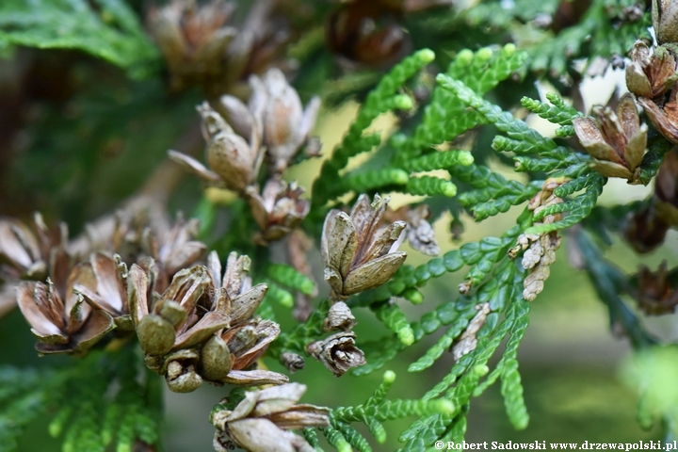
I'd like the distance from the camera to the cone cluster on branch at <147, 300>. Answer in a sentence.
The camera is 10.6 centimeters from the cone cluster on branch at <147, 300>.

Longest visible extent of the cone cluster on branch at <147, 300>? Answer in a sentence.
It comes to about 3.5 centimeters.

